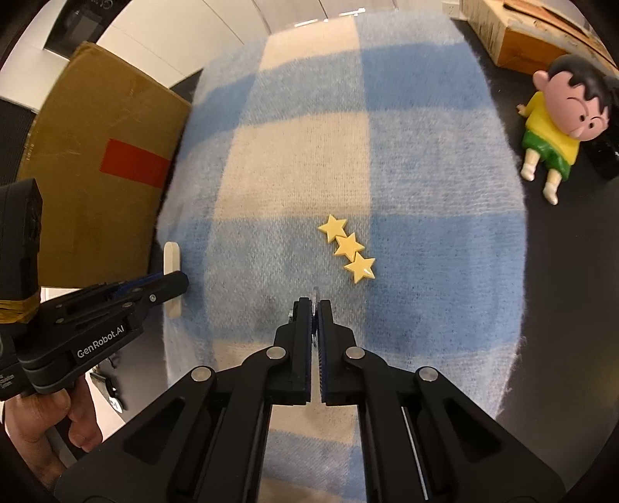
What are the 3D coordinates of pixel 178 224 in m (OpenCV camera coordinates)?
(-0.160, -0.025, 0.257)

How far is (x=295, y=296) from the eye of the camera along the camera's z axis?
19.6cm

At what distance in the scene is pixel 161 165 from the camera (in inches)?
10.64

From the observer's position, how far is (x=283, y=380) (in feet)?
0.229

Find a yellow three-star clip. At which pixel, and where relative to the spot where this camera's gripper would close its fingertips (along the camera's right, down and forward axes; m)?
(348, 247), offset (0.027, -0.035, 0.048)

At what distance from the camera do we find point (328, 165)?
197 millimetres

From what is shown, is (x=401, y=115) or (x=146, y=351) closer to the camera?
(x=401, y=115)

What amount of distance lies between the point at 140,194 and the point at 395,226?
302mm

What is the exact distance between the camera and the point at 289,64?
0.747 feet

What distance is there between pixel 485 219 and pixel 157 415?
0.711ft

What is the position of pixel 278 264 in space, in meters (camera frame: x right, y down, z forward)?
(-0.027, 0.017, 0.204)

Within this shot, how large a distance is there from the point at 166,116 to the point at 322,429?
417mm

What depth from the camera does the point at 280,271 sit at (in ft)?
0.665

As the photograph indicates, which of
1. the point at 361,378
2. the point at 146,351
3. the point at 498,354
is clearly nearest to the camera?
the point at 361,378

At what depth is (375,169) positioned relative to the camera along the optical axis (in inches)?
7.19

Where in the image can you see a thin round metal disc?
[316,295]

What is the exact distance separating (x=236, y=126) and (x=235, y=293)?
0.185 metres

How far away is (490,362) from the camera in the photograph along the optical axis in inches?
5.17

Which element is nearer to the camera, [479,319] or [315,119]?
[479,319]
